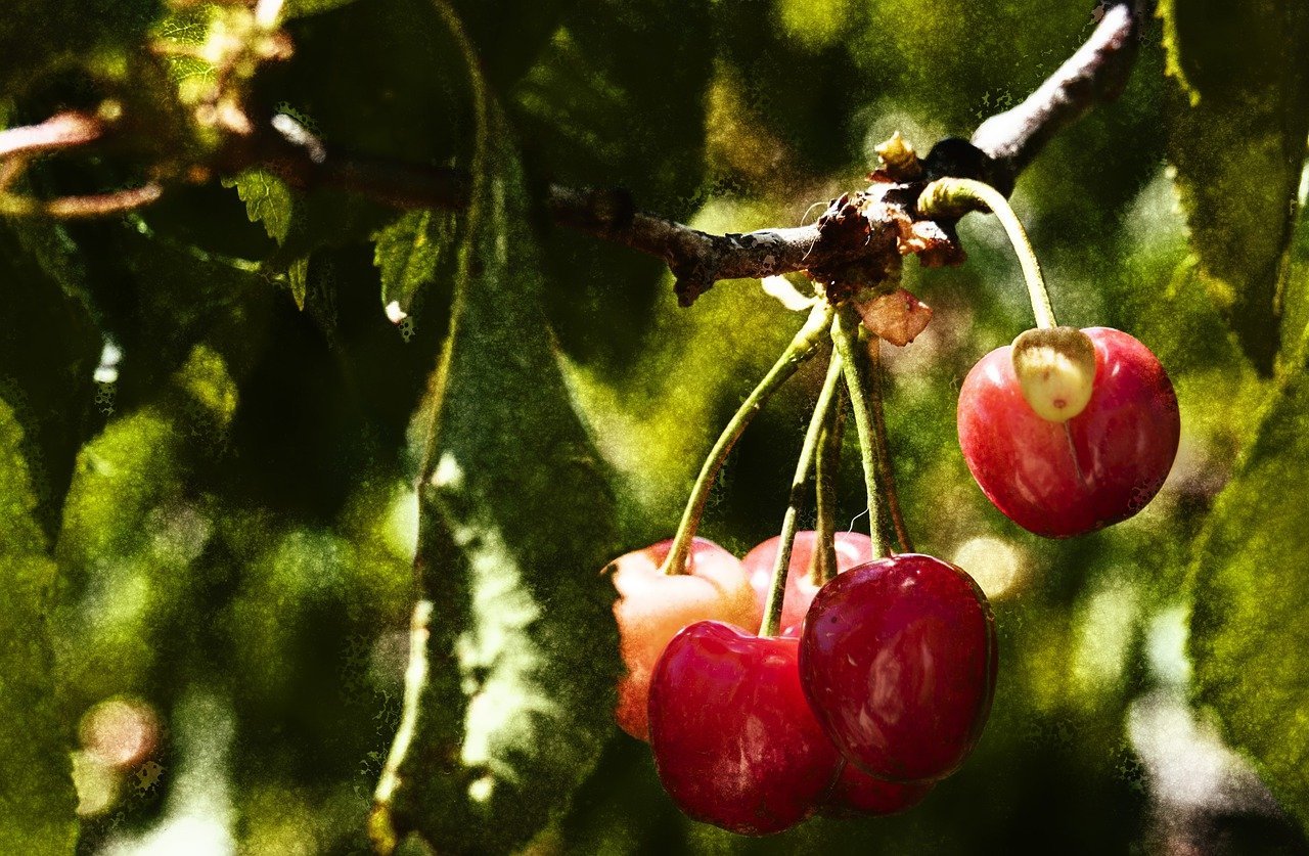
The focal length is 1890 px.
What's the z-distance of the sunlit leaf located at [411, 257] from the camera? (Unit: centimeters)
approximately 21.9 centimeters
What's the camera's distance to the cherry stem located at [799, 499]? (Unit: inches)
approximately 8.1 inches
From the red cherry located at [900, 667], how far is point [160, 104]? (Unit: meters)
approximately 0.089 meters
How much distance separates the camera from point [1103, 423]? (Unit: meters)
approximately 0.177 meters
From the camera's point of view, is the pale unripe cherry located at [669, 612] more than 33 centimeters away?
no
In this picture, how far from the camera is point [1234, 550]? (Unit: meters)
approximately 0.223 meters
